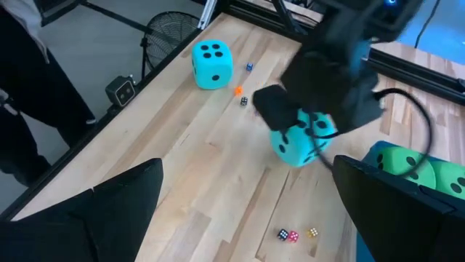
Query: Turned a quarter turn clockwise, would the teal die at (212, 57) sit above the bright green die at (396, 159) in the picture?
Result: Yes.
Query: From the camera's view, which side of the bright green die at (396, 159) faces away from the teal die at (212, 57), left or right, so a sideways reach there won't hit the teal die at (212, 57)?
Result: Right.
